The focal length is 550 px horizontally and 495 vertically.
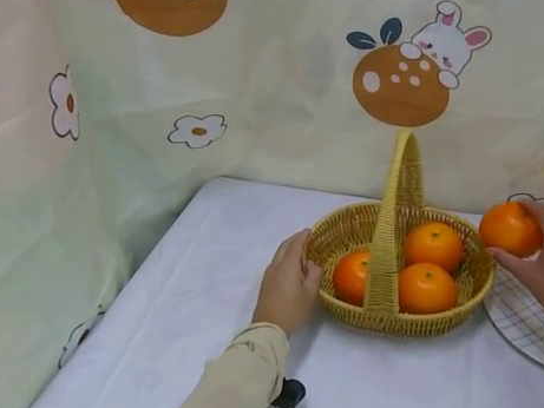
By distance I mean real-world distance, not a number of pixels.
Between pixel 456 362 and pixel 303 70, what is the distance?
0.461 m

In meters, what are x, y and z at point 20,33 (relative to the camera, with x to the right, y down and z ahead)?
(-0.222, -0.171, 0.515)

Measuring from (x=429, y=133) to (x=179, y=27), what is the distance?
0.361 m

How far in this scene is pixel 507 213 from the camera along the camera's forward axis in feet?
2.020

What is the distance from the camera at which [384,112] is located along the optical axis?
74.2cm

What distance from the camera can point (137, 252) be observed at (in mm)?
881

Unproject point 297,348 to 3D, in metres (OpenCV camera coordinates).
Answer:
(0.034, 0.196, 0.691)

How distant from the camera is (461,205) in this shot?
81.1 cm

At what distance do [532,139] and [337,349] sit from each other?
390 mm

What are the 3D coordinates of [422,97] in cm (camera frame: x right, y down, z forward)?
(19.7, -15.5, 69.3)

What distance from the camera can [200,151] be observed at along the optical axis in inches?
35.39

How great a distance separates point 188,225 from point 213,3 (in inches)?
14.63

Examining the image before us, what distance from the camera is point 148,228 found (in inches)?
35.58

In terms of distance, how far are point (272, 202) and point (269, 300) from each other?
278 millimetres

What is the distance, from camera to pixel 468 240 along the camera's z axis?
72.6 centimetres

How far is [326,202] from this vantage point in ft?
2.899

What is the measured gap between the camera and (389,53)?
67.3cm
